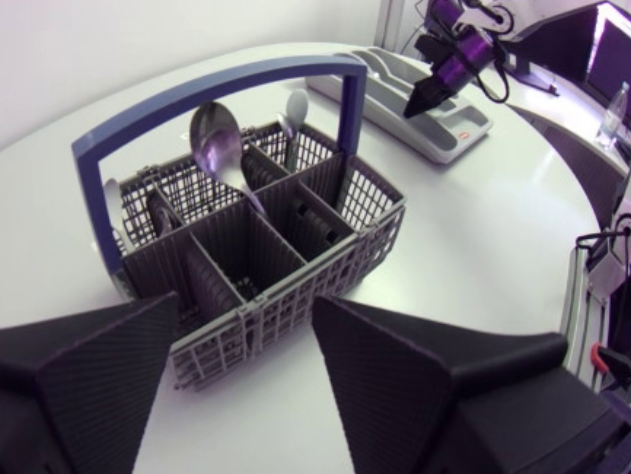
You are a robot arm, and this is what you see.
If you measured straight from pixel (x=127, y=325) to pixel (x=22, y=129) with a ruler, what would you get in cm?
66.3
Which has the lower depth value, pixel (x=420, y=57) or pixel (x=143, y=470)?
pixel (x=143, y=470)
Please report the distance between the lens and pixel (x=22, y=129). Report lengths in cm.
42.1
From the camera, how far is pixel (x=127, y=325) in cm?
6.2
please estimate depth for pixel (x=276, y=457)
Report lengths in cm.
22.5
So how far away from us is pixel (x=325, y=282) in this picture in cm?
24.1
